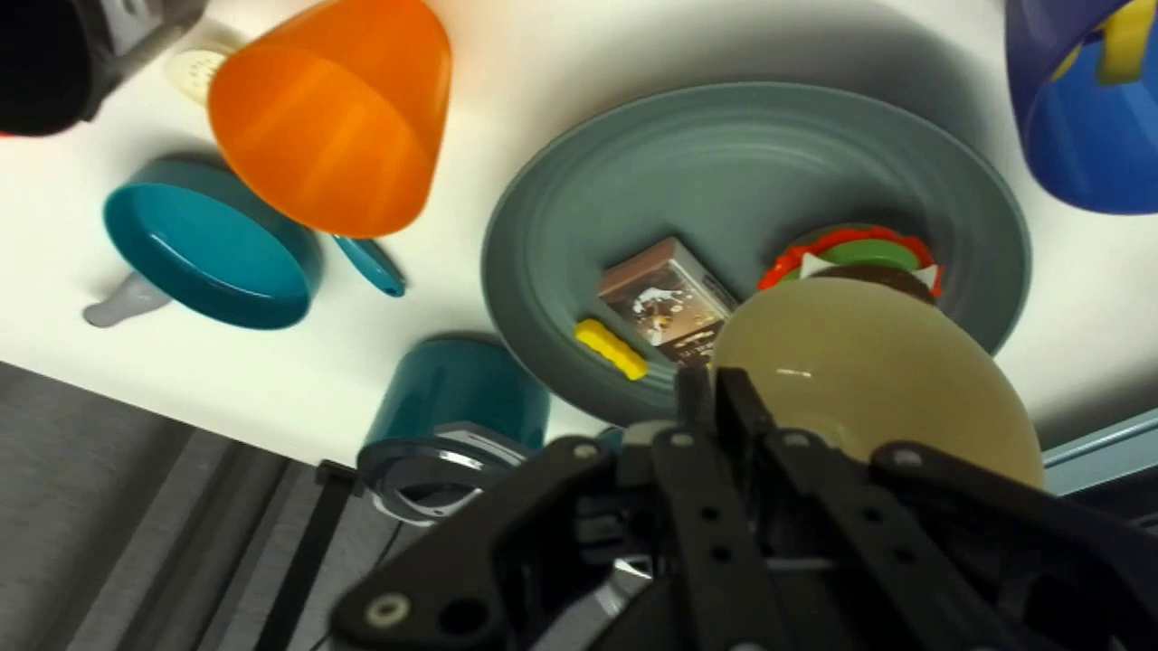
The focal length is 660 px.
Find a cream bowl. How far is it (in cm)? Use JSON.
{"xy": [887, 370], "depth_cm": 18.4}
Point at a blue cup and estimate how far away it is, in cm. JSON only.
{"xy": [1095, 163], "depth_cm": 21.2}
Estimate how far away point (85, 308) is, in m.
0.44
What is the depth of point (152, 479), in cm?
90.8
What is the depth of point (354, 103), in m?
0.28
